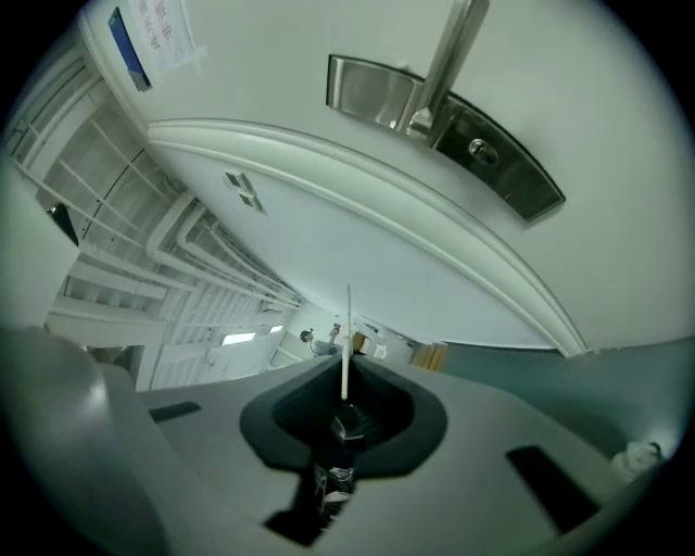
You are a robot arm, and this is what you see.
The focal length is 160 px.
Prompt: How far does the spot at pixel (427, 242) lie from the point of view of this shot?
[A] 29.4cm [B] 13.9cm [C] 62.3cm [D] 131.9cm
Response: A

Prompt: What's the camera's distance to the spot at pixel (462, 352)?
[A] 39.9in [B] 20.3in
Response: A

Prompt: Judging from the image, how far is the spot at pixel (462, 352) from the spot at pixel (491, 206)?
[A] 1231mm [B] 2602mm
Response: A

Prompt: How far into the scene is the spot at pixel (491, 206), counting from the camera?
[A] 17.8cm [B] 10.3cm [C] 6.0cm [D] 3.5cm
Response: A

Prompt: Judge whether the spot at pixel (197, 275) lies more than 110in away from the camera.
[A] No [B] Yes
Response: A

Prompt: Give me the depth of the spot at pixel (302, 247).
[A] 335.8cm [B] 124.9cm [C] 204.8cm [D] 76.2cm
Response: D

